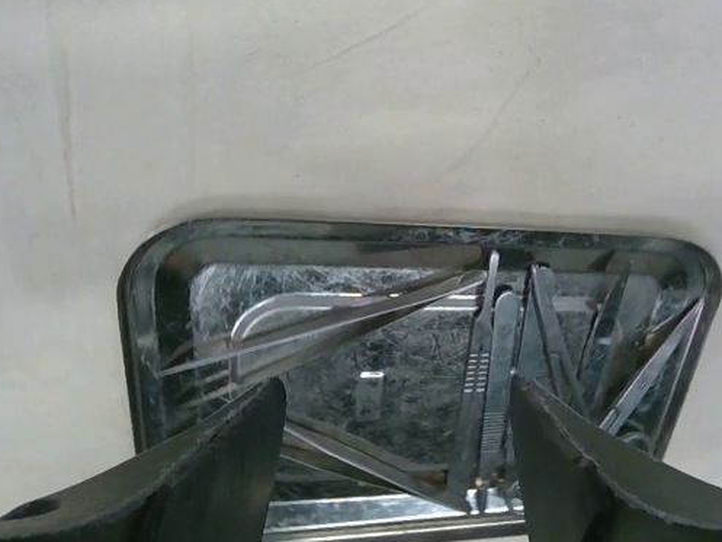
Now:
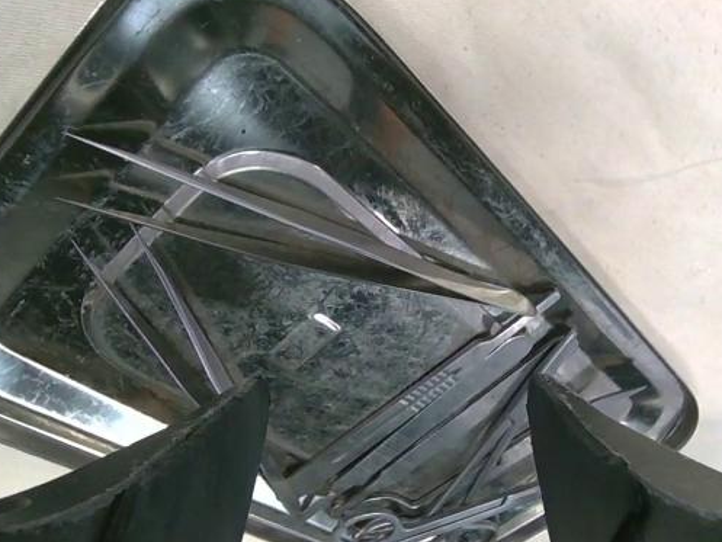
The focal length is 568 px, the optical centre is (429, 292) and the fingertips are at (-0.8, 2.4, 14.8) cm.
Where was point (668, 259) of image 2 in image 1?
[556, 169]
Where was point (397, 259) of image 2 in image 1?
[374, 309]
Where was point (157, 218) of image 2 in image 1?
[231, 384]
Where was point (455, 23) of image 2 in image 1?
[280, 170]
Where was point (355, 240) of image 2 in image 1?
[340, 318]
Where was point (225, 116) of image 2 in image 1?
[218, 307]
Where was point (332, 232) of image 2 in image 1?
[323, 324]
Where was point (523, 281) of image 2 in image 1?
[468, 261]
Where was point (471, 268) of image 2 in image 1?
[426, 279]
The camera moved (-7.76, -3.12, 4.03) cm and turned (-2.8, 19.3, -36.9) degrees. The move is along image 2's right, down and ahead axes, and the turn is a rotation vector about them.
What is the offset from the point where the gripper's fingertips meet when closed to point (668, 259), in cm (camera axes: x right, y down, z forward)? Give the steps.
In image 1: (556, 169)
Lens distortion: small
Without the rotation = (556, 169) rotated by (2.8, -19.3, 36.9) degrees = (431, 186)
Shift in x = 431 - 668 = -237 px
Pixels from centre = 431 - 429 = 2 px
Depth = (focal length * move right - pixels from centre * move ahead) / shift = (568 * (-7.76) - 2 * 4.03) / (-237) = (-4407.68 - 8.06) / (-237) = -4415.74 / (-237) = 18.6 cm
Right of the camera = (x - centre x) * depth / focal length = (668 - 429) * 18.6 / 568 = 7.8 cm
Down from the camera = (y - centre y) * depth / focal length = (259 - 292) * 18.6 / 568 = -1.1 cm
From the fingertips = (right, down, depth) - fingertips = (7.8, -1.1, 18.6) - (-0.8, 2.4, 14.8) = (8.6, -3.5, 3.8) cm
Between the fingers? no
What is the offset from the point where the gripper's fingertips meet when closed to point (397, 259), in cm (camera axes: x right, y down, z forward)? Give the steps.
In image 1: (374, 309)
Lens distortion: small
Without the rotation = (374, 309) rotated by (2.8, -19.3, 36.9) degrees = (190, 179)
Shift in x = 190 - 397 = -207 px
Pixels from centre = 190 - 429 = -239 px
Depth = (focal length * move right - pixels from centre * move ahead) / shift = (568 * (-7.76) - (-239) * 4.03) / (-207) = (-4407.68 - (-963.17)) / (-207) = -3444.51 / (-207) = 16.6 cm
Right of the camera = (x - centre x) * depth / focal length = (397 - 429) * 16.6 / 568 = -0.9 cm
Down from the camera = (y - centre y) * depth / focal length = (259 - 292) * 16.6 / 568 = -1.0 cm
From the fingertips = (right, down, depth) - fingertips = (-0.9, -1.0, 16.6) - (-0.8, 2.4, 14.8) = (-0.1, -3.4, 1.8) cm
Between the fingers? no
